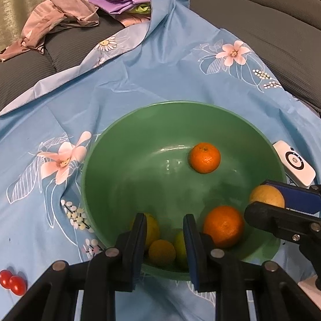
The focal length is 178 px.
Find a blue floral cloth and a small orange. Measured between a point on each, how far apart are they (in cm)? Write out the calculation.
Blue floral cloth: at (137, 80), depth ≈ 41.0 cm
Small orange: at (204, 157), depth ≈ 22.4 cm
Difference in the image plane ≈ 25.5 cm
Depth difference = 41.0 − 22.4 = 18.6 cm
Total distance = √(difference in the image plane² + depth difference²) = √(25.5² + 18.6²) = 31.6 cm
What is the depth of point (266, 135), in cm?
30.9
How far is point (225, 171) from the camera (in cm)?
23.9
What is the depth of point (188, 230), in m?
0.099
